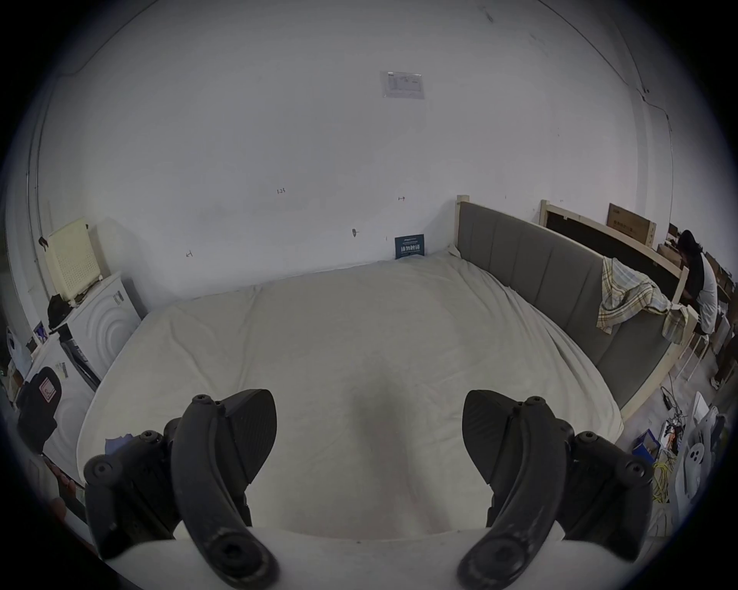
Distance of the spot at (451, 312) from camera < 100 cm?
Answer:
yep
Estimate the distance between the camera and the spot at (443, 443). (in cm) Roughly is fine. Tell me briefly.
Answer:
Around 38 cm.
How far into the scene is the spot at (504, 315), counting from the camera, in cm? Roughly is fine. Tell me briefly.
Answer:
That's 66 cm.
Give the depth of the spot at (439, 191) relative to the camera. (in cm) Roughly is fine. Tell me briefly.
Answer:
It's 110 cm away.
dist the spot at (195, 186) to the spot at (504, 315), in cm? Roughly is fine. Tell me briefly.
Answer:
154 cm or so.
